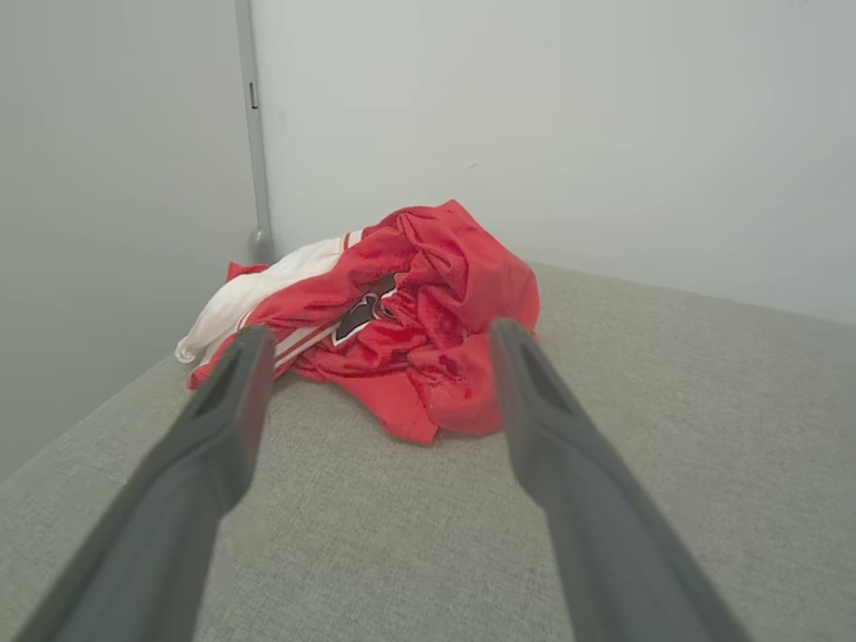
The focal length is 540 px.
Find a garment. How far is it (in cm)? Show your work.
Position in the image: (378, 323)
Endpoints: (348, 242), (482, 433)
Span in pixels = sqrt((482 - 348)**2 + (433 - 242)**2) = 233 px
Actual span ~ 14.8 cm
Distance = focal length * actual span / span in pixels = 540 * 14.8 / 233 = 34.3 cm
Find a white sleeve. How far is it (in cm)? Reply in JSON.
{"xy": [260, 281], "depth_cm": 37.0}
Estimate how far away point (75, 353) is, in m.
0.66
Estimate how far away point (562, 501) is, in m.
0.07
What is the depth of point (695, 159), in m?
0.61
